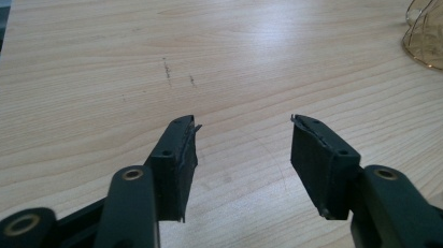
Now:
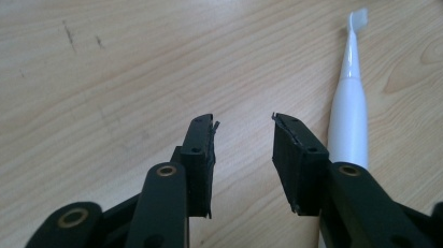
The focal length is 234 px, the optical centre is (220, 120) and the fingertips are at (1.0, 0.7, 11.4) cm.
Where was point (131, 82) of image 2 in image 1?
[218, 123]
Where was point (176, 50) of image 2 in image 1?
[262, 100]
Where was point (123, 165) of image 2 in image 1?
[204, 205]
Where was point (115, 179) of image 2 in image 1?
[195, 218]
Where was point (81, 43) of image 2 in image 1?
[176, 79]
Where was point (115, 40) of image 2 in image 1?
[206, 81]
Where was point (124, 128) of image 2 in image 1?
[207, 167]
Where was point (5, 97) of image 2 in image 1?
[107, 116]
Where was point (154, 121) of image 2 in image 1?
[236, 166]
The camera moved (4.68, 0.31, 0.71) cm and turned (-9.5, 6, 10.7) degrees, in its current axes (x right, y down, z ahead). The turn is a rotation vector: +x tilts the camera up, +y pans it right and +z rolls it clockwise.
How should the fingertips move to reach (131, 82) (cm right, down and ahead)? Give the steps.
In image 1: (218, 123)
Lens distortion: small
With the camera's turn undone = (218, 123) rotated by (9.5, -6, -10.7) degrees = (190, 87)
Shift in x = 190 - 131 = 59 px
Pixels from centre = 190 - 220 = -30 px
Depth = (focal length · move right - pixels from centre · move ahead) / shift = (234 · 4.68 - (-30) · 0.71) / 59 = (1095.12 - (-21.3)) / 59 = 1116.42 / 59 = 18.9 cm
Right of the camera = (x - centre x) · depth / focal length = (131 - 220) · 18.9 / 234 = -7.2 cm
Down from the camera = (y - centre y) · depth / focal length = (82 - 120) · 18.9 / 234 = -3.1 cm
Offset = (right, down, depth) - fingertips = (-7.2, -3.1, 18.9) - (1.0, 0.7, 11.4) = (-8.2, -3.8, 7.5) cm
If I closed now, would that point be between the fingertips? no
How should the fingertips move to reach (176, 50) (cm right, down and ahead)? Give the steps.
In image 1: (262, 100)
Lens distortion: small
With the camera's turn undone = (262, 100) rotated by (9.5, -6, -10.7) degrees = (230, 55)
Shift in x = 230 - 176 = 54 px
Pixels from centre = 230 - 220 = 10 px
Depth = (focal length · move right - pixels from centre · move ahead) / shift = (234 · 4.68 - 10 · 0.71) / 54 = (1095.12 - 7.1) / 54 = 1088.02 / 54 = 20.1 cm
Right of the camera = (x - centre x) · depth / focal length = (176 - 220) · 20.1 / 234 = -3.8 cm
Down from the camera = (y - centre y) · depth / focal length = (50 - 120) · 20.1 / 234 = -6.0 cm
Offset = (right, down, depth) - fingertips = (-3.8, -6.0, 20.1) - (1.0, 0.7, 11.4) = (-4.8, -6.7, 8.7) cm
If I closed now, would that point be between the fingertips? no
